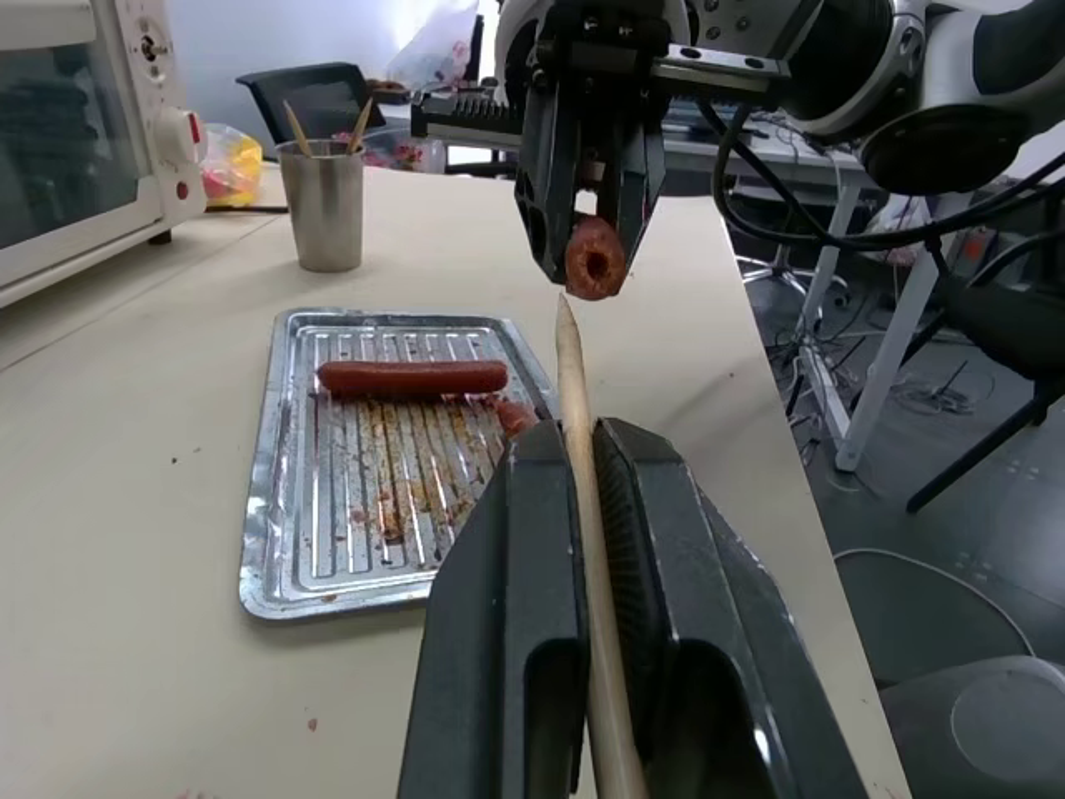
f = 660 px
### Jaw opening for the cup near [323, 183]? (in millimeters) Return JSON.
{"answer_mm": 52}

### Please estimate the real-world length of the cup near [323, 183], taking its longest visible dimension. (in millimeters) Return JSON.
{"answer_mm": 103}

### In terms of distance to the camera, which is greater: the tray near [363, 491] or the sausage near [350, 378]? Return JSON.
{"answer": "sausage"}

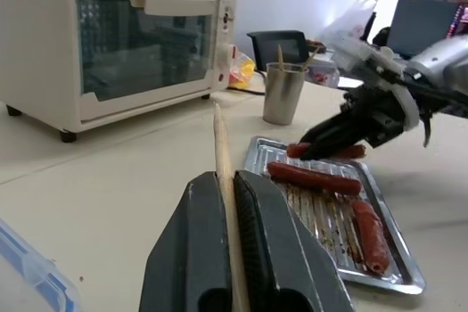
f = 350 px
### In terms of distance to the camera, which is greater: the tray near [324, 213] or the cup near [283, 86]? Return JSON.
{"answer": "cup"}

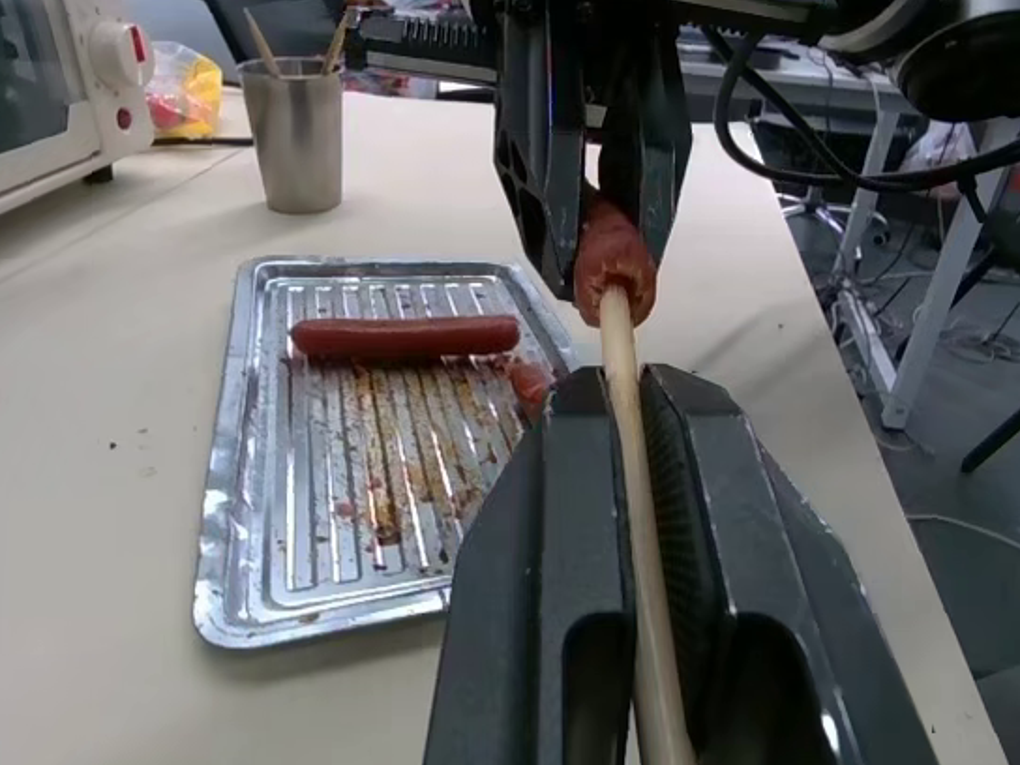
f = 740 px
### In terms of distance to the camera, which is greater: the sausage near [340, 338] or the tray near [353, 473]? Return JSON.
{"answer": "sausage"}

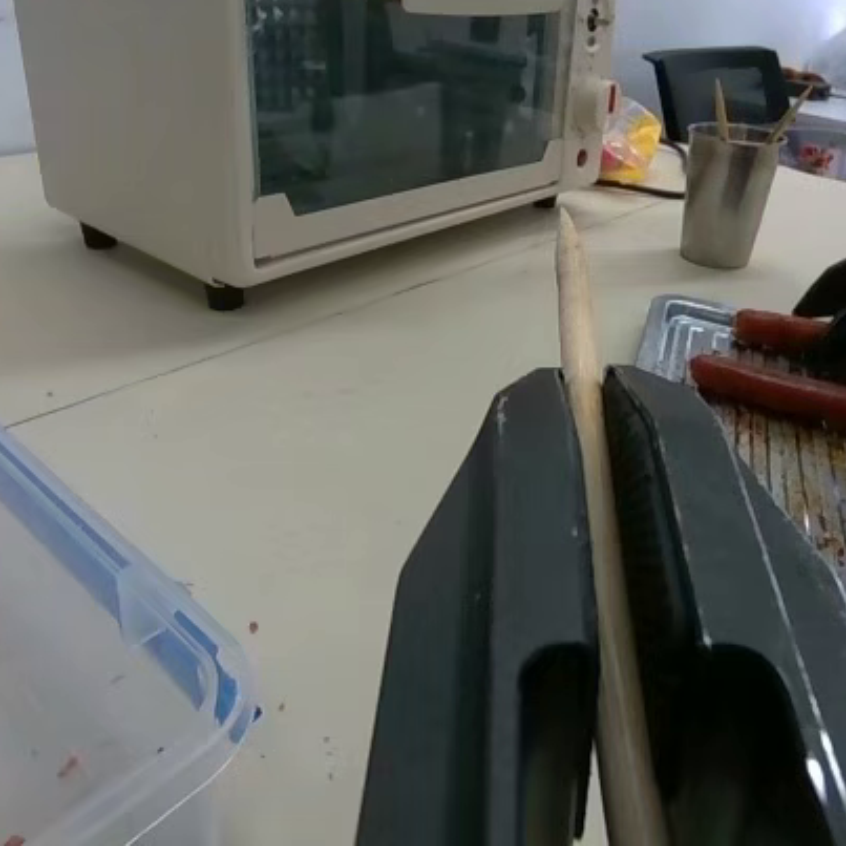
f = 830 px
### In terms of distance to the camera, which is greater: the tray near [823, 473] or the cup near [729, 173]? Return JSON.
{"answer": "cup"}

